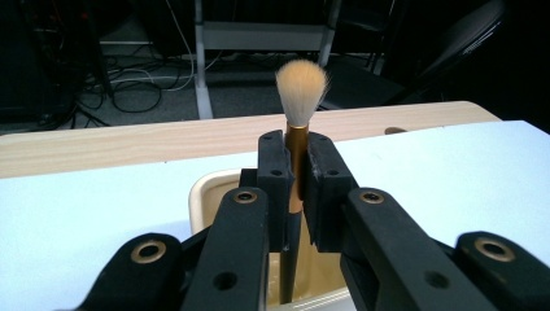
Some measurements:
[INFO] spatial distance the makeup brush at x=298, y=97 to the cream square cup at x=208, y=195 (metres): 0.090
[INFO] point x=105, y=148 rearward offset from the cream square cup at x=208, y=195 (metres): 0.185
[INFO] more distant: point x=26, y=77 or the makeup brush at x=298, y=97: point x=26, y=77
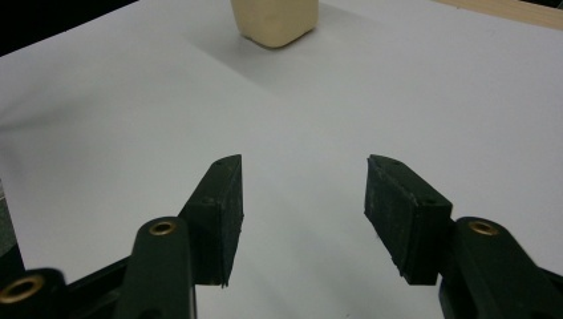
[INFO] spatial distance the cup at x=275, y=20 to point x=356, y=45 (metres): 0.095
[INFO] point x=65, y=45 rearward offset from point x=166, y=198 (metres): 0.186
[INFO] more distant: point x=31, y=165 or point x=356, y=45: point x=356, y=45
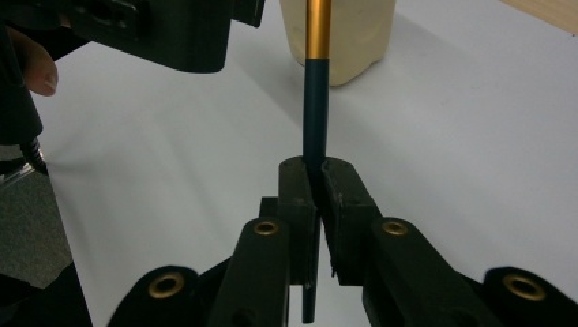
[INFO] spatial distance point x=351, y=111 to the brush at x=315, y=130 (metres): 0.210
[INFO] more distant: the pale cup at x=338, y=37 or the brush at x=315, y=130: pale cup
